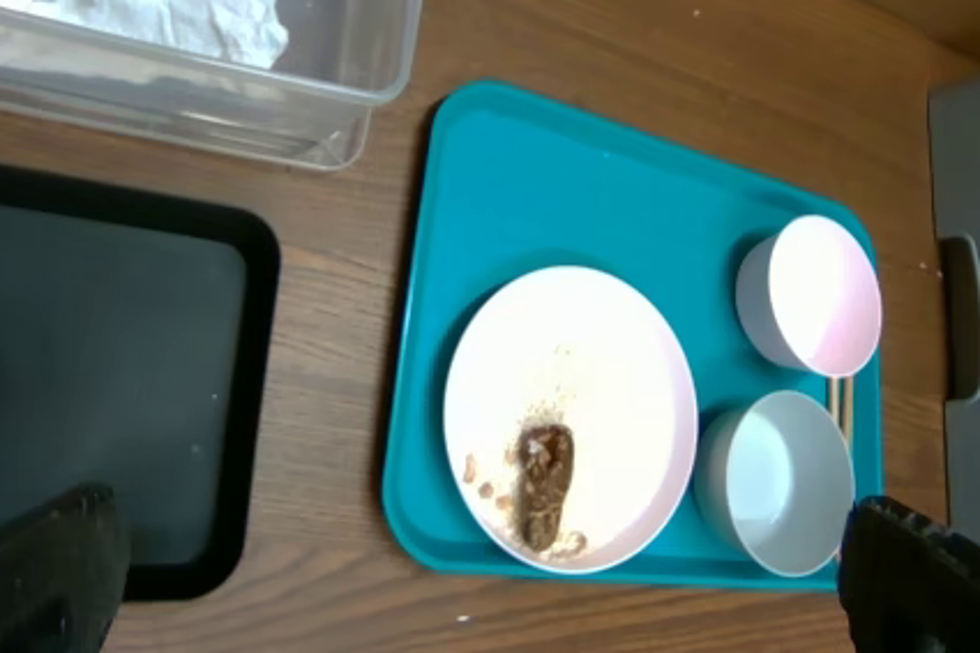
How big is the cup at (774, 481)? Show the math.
True size ≈ 11.3 cm
Edge pixels: (742, 412), (815, 568)
Apparent size = sqrt((815 - 742)^2 + (568 - 412)^2) = 172 px
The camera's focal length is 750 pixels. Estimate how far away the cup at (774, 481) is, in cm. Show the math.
Distance from the camera = focal length * true size / apparent size = 750 * 11.3 / 172 = 49.3 cm
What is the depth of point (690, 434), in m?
0.50
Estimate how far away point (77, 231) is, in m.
0.38
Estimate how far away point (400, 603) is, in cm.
41.6
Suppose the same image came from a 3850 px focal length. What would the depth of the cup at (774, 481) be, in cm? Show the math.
Distance from the camera = focal length * true size / apparent size = 3850 * 11.3 / 172 = 252.9 cm
